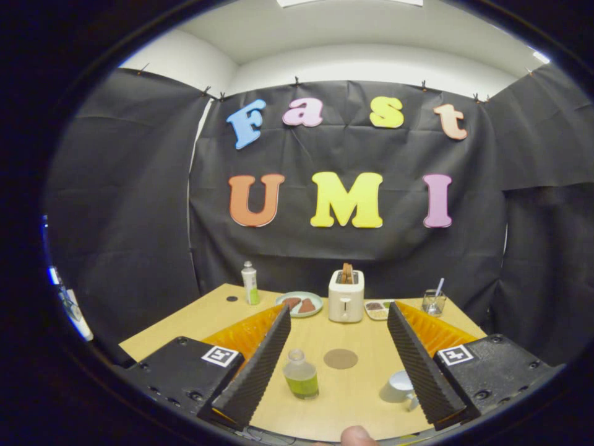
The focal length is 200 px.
point (318, 103) distance to camera - 35.3 in
camera range to point (448, 216) - 29.8 in
point (510, 211) camera distance - 22.4 in
